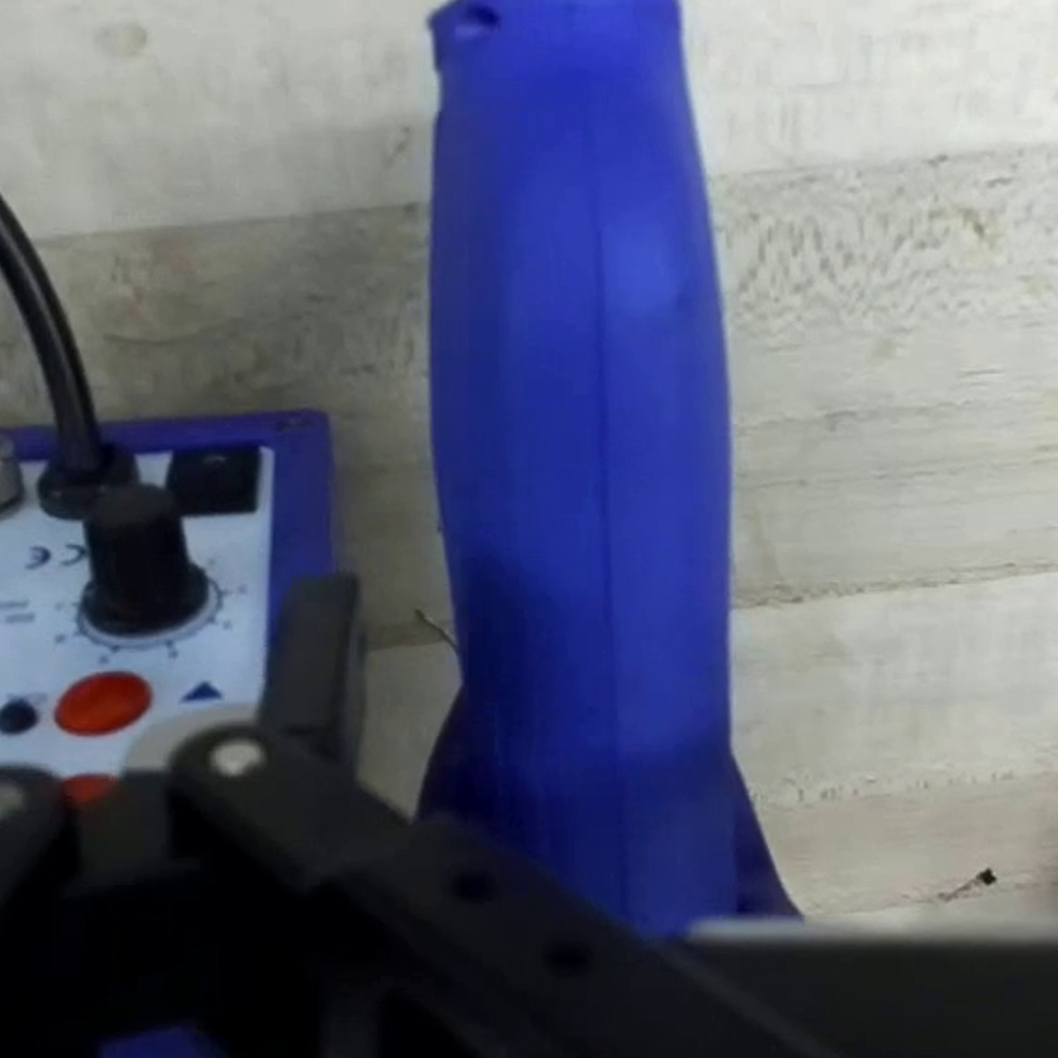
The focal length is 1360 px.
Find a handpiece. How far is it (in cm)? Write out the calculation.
Location: (590, 430)
Endpoints: (435, 466), (730, 433)
Apparent size = sqrt((730 - 435)**2 + (466 - 433)**2) = 297 px
Actual size ~ 3.7 cm
Depth = focal length * actual size / apparent size = 1360 * 3.7 / 297 = 16.9 cm
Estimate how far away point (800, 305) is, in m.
0.26
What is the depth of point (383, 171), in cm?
23.6
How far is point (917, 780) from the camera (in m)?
0.32
